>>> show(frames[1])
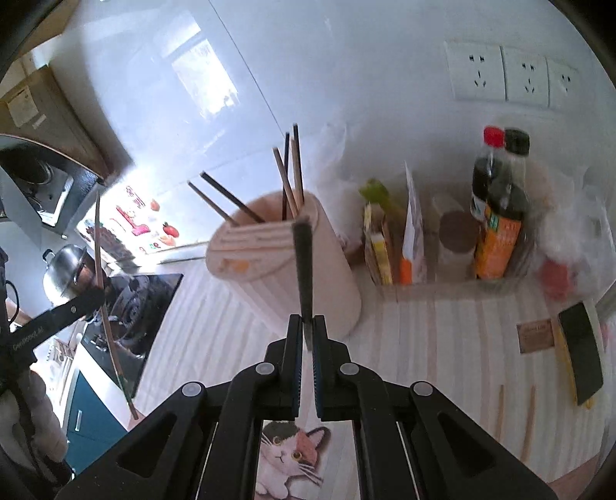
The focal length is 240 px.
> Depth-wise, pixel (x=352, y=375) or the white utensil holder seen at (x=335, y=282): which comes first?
Pixel (x=352, y=375).
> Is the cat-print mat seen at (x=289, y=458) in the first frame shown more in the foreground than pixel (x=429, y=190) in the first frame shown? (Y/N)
Y.
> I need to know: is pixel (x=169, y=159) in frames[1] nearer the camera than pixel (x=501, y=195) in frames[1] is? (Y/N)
N.
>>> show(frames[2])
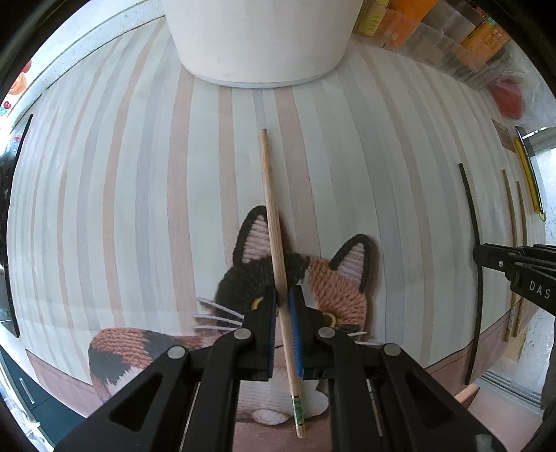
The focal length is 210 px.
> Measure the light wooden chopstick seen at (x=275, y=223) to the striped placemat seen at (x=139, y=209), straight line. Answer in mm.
Approximately 103 mm.
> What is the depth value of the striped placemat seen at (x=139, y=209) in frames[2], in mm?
Approximately 134 mm.
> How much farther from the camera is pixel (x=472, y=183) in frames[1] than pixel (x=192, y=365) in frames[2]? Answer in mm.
232 mm.
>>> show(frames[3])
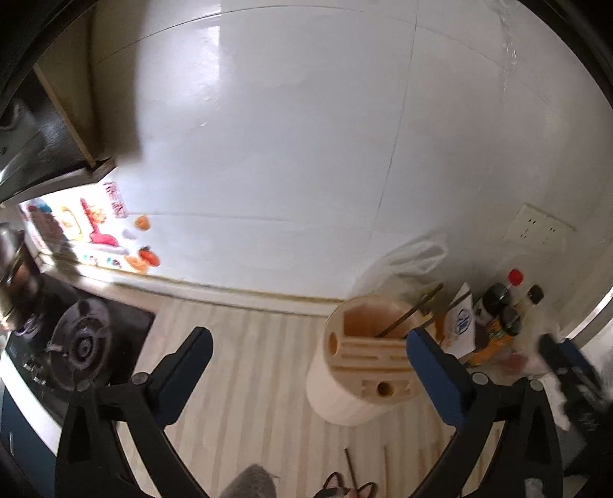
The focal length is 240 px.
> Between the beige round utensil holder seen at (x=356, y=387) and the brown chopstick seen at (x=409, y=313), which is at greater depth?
The brown chopstick.
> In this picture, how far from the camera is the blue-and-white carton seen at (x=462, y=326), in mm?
Approximately 303 mm.
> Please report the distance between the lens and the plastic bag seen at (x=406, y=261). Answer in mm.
Approximately 368 mm.
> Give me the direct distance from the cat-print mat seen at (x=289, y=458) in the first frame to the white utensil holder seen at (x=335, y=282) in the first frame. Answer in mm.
Approximately 287 mm.
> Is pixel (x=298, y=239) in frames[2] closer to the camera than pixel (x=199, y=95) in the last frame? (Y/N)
Y.
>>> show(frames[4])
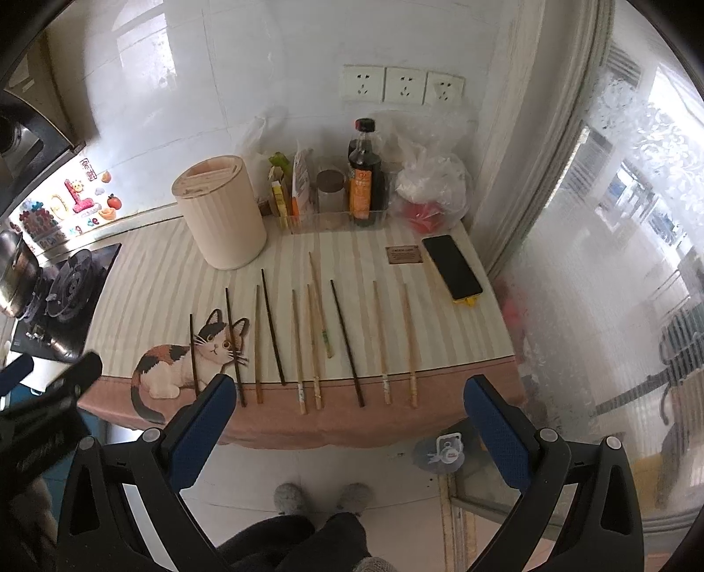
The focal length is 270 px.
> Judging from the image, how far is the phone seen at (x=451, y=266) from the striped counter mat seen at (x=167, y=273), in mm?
Approximately 752 mm.
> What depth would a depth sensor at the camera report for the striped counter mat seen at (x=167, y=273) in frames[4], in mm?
Approximately 639 mm.
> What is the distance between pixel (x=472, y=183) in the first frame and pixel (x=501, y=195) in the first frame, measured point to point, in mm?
Approximately 97 mm.
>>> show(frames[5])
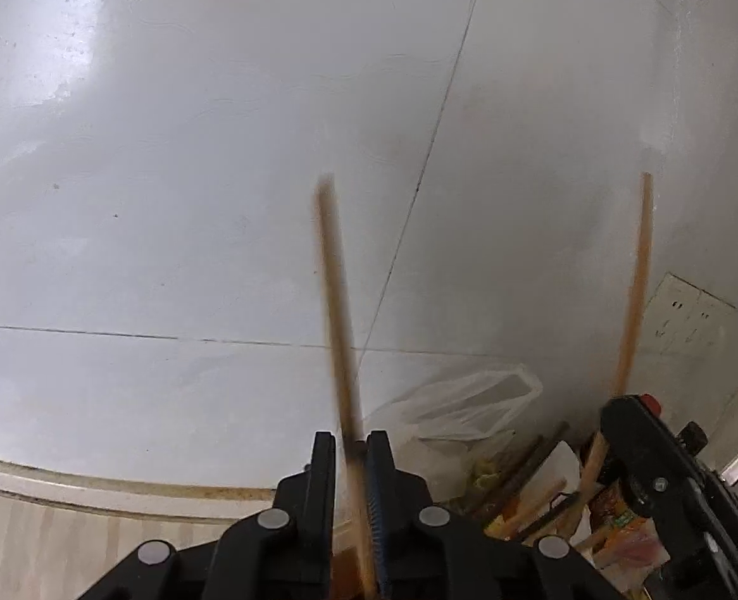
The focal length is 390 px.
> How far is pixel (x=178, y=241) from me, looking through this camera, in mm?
Approximately 179 mm.
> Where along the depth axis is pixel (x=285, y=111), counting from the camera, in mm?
Approximately 157 mm.
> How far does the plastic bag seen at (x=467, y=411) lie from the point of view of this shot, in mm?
Approximately 298 mm.
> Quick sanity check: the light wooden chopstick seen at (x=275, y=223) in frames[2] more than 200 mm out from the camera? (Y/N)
N.
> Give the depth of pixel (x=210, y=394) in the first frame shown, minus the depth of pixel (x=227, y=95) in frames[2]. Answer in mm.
-78 mm.
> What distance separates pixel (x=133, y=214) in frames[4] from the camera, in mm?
Approximately 724 mm.
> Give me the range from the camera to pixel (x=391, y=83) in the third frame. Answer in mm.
Approximately 190 mm.
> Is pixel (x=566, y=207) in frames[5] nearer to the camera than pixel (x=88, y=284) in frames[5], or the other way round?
Pixel (x=88, y=284) in frames[5].
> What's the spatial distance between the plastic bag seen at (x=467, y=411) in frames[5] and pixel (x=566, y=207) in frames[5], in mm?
Approximately 175 mm.
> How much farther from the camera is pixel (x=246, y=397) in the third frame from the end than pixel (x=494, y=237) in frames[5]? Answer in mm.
132 mm.
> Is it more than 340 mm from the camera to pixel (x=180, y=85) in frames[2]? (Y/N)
N.
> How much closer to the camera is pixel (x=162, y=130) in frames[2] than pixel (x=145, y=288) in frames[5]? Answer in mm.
49 mm.
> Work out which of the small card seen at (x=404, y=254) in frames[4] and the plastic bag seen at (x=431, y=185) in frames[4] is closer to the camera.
The plastic bag.
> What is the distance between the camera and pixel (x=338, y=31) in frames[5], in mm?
Approximately 140 mm.
